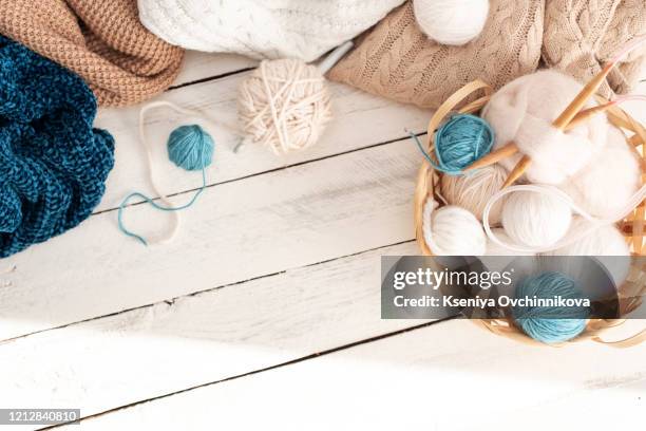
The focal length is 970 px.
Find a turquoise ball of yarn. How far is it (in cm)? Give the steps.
Pixel: (550, 315)
Edge pixels: (526, 278), (573, 337)
Size in the image = sqrt((573 - 526)**2 + (337 - 278)**2) = 75 px
Actual size ~ 7.1 cm
Depth = focal length * actual size / size in the image = 970 * 7.1 / 75 = 91.8 cm
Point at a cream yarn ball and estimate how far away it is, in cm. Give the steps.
Pixel: (537, 130)
Edge pixels: (501, 88), (585, 166)
Size in the image = sqrt((585 - 501)**2 + (166 - 88)**2) = 115 px
Actual size ~ 10.5 cm
Depth = focal length * actual size / size in the image = 970 * 10.5 / 115 = 88.6 cm
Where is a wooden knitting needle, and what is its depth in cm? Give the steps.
Pixel: (556, 124)
Edge pixels: (464, 170), (613, 66)
Size in the image = sqrt((613 - 464)**2 + (170 - 66)**2) = 182 px
Actual size ~ 16.1 cm
Depth = focal length * actual size / size in the image = 970 * 16.1 / 182 = 85.8 cm
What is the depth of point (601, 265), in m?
0.92
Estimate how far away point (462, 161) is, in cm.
91.0
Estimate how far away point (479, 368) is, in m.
0.99
